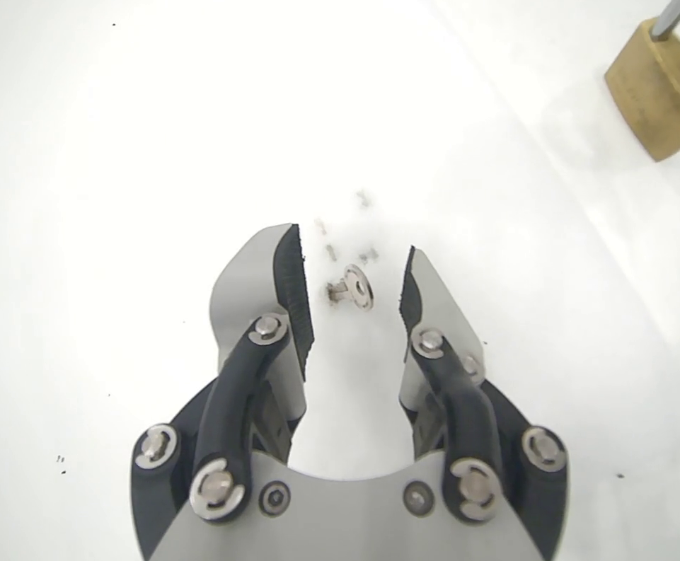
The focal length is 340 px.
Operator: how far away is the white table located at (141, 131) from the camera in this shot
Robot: 20.5 centimeters
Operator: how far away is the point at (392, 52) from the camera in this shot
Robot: 16.3 centimeters
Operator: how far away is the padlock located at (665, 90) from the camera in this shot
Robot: 10.1 centimeters
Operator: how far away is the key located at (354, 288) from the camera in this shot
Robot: 15.3 centimeters
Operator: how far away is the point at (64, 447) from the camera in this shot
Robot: 20.3 centimeters
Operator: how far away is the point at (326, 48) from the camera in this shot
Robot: 17.4 centimeters
